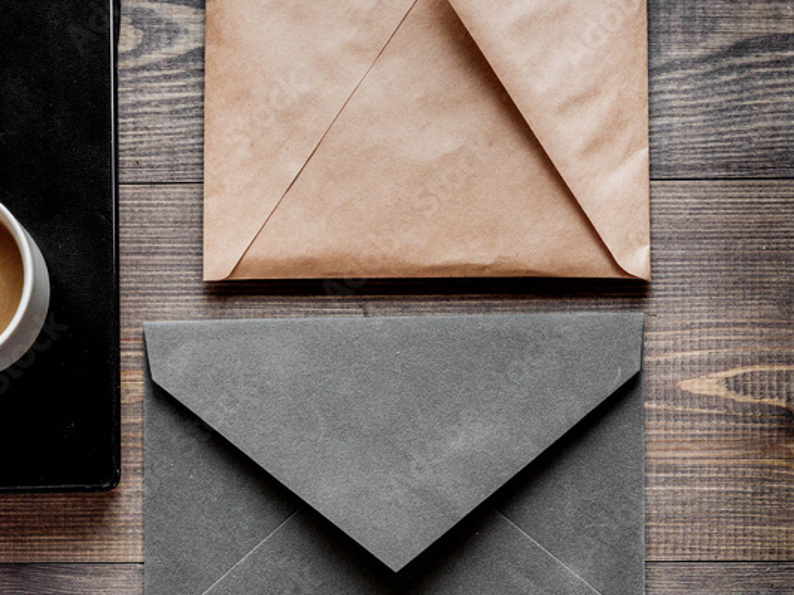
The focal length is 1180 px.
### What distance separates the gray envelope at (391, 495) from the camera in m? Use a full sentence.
The gray envelope at (391, 495) has a depth from the camera of 0.430 m.

